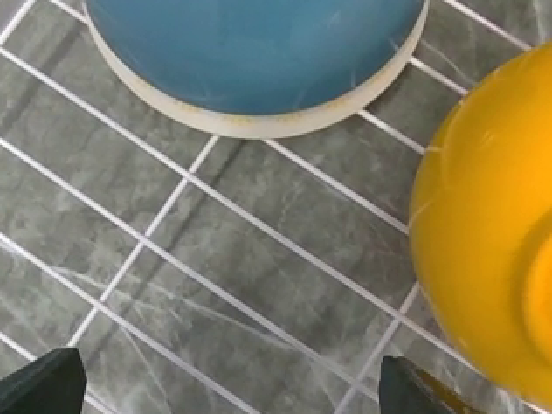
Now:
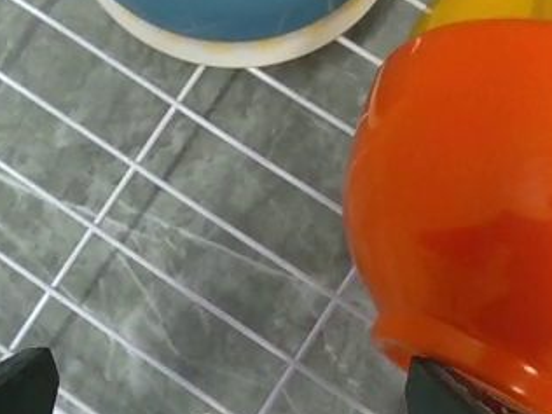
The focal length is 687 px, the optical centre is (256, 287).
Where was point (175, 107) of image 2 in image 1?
[187, 179]
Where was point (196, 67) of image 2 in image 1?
[209, 137]
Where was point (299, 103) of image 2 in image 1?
[312, 173]
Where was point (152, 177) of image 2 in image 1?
[158, 249]
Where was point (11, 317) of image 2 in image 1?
hidden
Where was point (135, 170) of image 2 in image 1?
[143, 244]
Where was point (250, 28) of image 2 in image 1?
[271, 103]
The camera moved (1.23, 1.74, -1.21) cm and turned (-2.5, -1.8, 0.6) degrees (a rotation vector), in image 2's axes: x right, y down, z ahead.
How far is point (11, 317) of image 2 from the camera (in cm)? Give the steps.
Match in image 1: hidden, so can't triangulate
Depth by eye ≈ 28.1 cm
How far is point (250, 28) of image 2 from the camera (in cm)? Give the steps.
Match in image 1: (271, 103)
Lens distortion: small
Without the rotation = (271, 103) rotated by (2.5, 1.8, -0.6) degrees = (291, 70)
Parallax in y = 70 - 28 = 42 px
Pixels from centre = 70 - 287 = -217 px
Depth = (focal length × move down - pixels from centre × move ahead) / parallax = (687 × 1.74 - (-217) × (-1.21)) / 42 = (1195.38 - 262.57) / 42 = 932.81 / 42 = 22.2 cm
